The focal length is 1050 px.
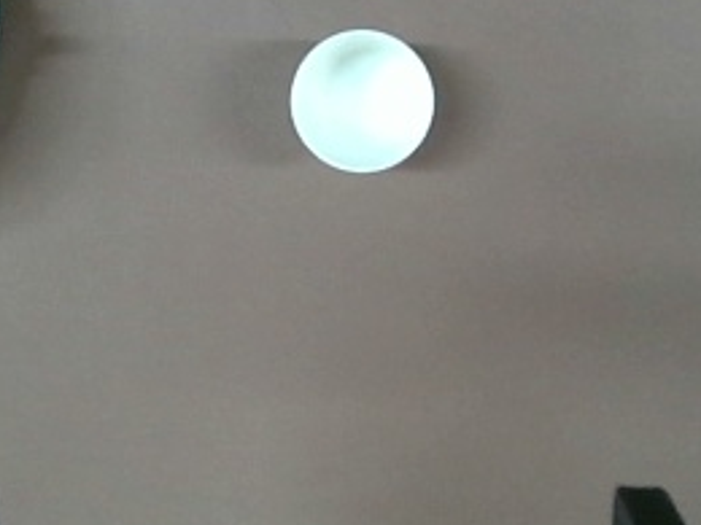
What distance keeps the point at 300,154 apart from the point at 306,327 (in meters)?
0.11

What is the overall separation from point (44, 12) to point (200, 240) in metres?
0.17

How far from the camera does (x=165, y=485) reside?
70.9 centimetres

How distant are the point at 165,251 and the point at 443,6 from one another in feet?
0.77

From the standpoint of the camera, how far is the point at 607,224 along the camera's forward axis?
0.66m

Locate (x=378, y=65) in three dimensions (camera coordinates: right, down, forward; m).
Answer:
(0.015, -0.107, 0.561)

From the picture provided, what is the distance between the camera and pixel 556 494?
701 millimetres

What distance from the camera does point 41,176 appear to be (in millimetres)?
661

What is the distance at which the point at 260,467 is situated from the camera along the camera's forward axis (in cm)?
70.4

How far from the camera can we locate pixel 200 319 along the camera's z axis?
681mm

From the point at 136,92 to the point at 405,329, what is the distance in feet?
0.74

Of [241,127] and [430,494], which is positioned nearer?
[241,127]

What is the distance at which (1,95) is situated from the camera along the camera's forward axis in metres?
0.65

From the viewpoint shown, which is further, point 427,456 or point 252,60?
point 427,456

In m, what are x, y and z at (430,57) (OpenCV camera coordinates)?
(0.049, -0.126, 0.633)

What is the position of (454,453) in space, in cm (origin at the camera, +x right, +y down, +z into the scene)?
(6.8, 12.3, 69.7)

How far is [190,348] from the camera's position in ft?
2.25

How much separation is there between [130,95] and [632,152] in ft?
1.03

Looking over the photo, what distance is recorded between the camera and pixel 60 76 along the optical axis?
0.65 metres

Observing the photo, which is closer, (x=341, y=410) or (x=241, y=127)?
(x=241, y=127)

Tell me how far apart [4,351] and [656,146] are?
0.44 m
